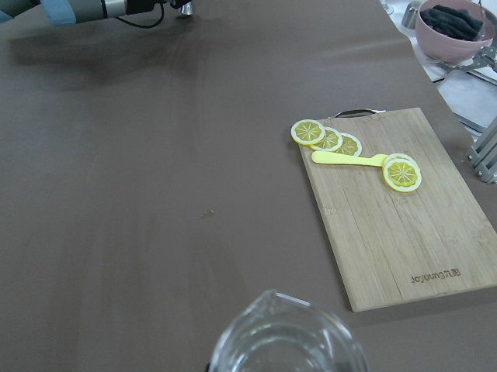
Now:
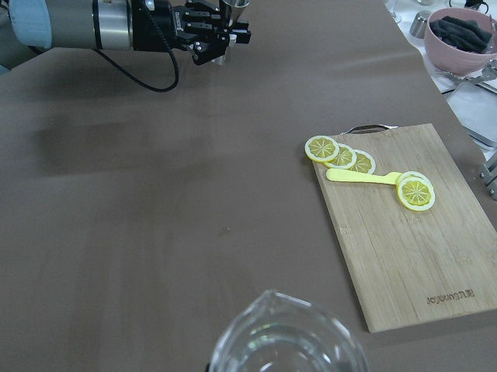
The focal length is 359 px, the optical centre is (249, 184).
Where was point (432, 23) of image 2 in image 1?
[422, 12]
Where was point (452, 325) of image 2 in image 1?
[437, 305]
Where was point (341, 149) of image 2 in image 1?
[327, 132]
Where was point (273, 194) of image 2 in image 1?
[258, 177]
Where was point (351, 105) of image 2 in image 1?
[339, 90]
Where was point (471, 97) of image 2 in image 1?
[463, 85]
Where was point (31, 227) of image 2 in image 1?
[14, 210]
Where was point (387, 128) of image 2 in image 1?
[374, 112]
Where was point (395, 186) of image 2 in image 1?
[381, 168]
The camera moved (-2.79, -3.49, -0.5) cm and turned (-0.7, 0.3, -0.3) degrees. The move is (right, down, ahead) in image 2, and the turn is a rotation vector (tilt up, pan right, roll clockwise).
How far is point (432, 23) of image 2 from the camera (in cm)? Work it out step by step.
Match in image 1: (422, 12)
Lens distortion: small
With the camera's turn undone = (422, 12) rotated by (0.7, -0.3, 0.3) degrees = (422, 8)
Shift in y = 8 − 23 = -15 px
Pixels from centre = 8 − 184 = -176 px
Depth = (focal length × move down − pixels from centre × move ahead) / shift = (359 × (-3.49) − (-176) × (-0.5)) / (-15) = (-1252.91 − 88) / (-15) = -1340.91 / (-15) = 89.4 cm
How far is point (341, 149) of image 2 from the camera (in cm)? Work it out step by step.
Match in image 1: (327, 132)
Lens distortion: small
With the camera's turn undone = (327, 132) rotated by (0.7, -0.3, 0.3) degrees = (325, 128)
Shift in y = 128 − 149 = -21 px
Pixels from centre = 128 − 184 = -56 px
Depth = (focal length × move down − pixels from centre × move ahead) / shift = (359 × (-3.49) − (-56) × (-0.5)) / (-21) = (-1252.91 − 28) / (-21) = -1280.91 / (-21) = 61.0 cm
